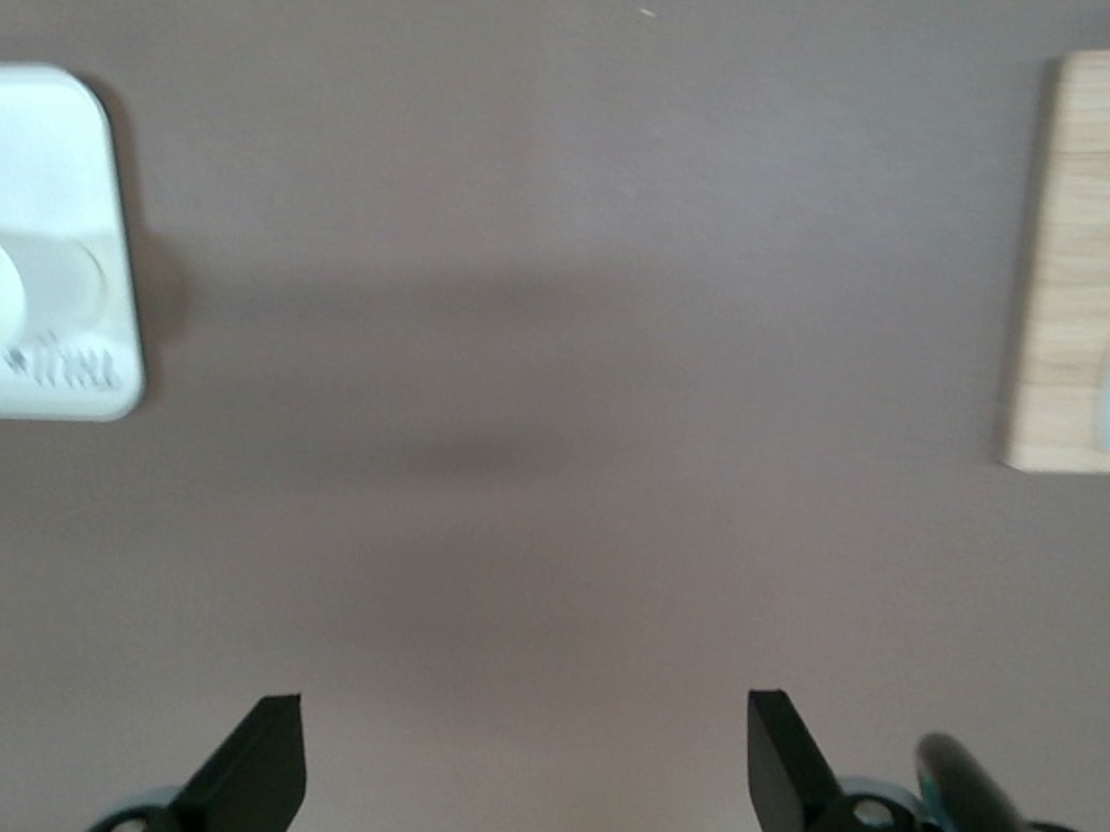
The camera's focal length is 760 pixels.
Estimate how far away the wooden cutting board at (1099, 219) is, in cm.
43.2
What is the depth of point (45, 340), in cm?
50.9
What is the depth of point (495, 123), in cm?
45.2
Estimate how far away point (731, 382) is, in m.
0.478
